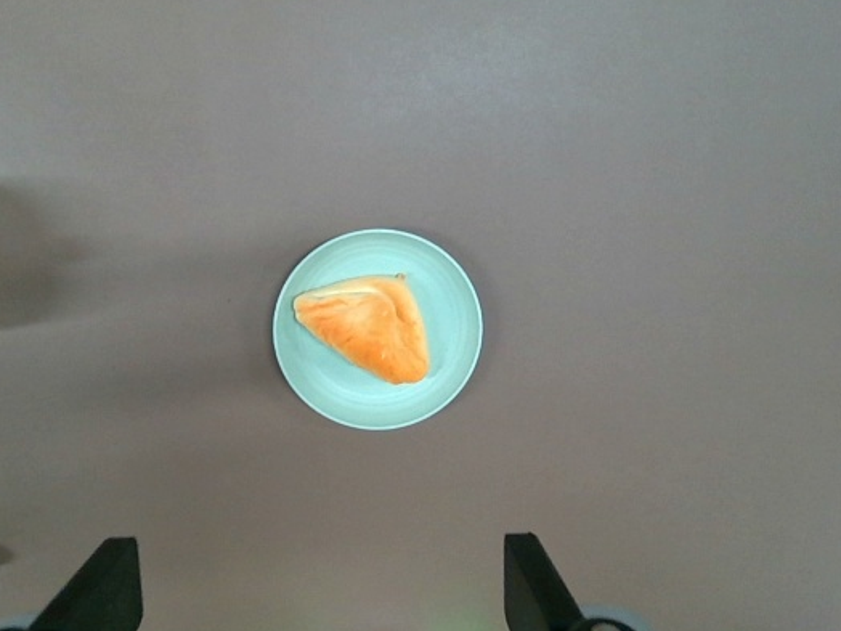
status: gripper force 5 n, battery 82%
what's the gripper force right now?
5 n
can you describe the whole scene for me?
a light teal plate with a golden-brown, roughly triangular pastry on it sits on a plain grayish-brown surface. two dark gripper fingers poke in at the bottom edge, and there's a soft shadow over on the left.
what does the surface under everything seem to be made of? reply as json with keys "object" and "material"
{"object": "surface", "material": "unclear, looks smooth and plain"}
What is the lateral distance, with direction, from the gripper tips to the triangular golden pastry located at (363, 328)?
Right: 0.5 cm
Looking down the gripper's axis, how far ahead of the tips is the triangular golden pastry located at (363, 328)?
41.6 cm
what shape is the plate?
the plate is round.
